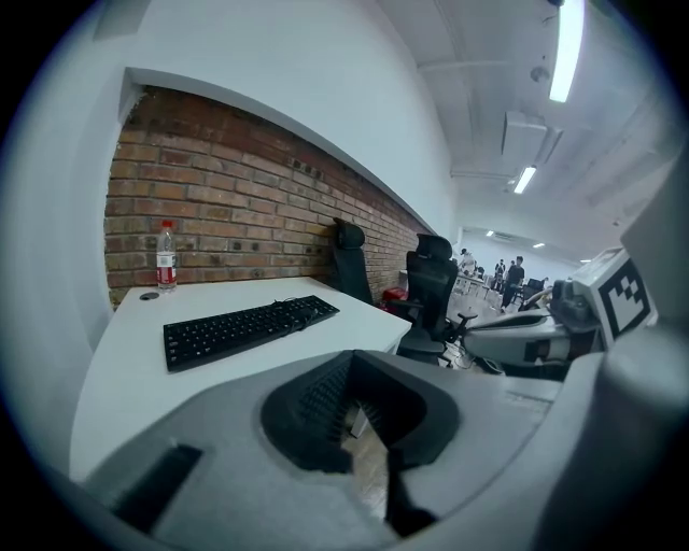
estimated depth of the keyboard at (247, 329): 0.307 metres
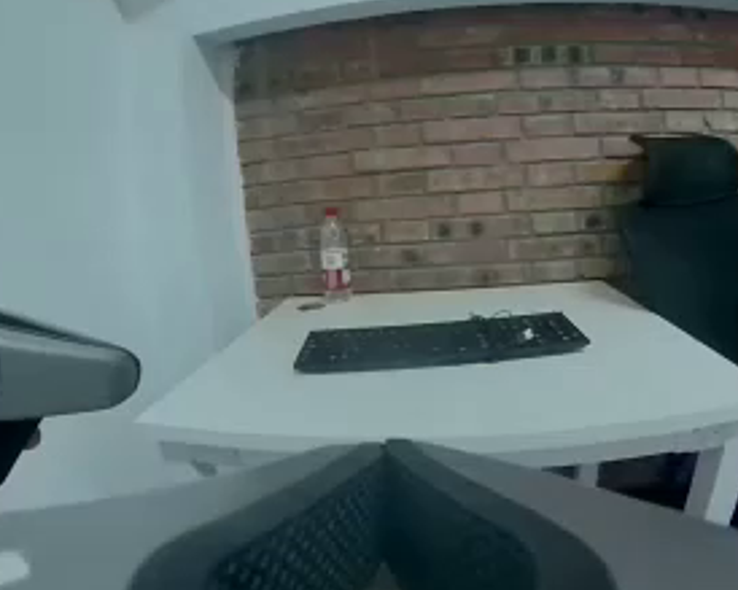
estimated depth of the keyboard at (440, 343): 0.620 metres
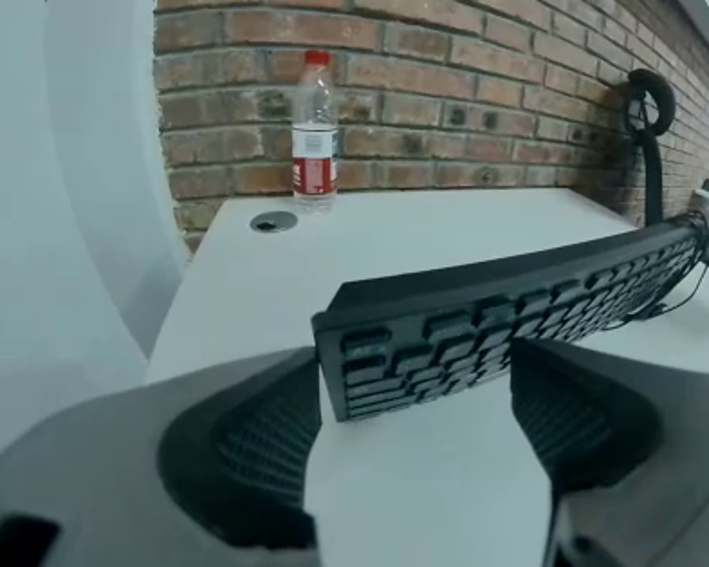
estimated depth of point (352, 118): 0.388 metres
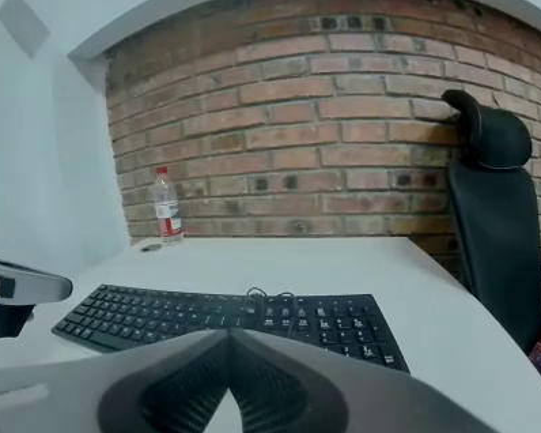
estimated depth of the keyboard at (226, 313): 0.231 metres
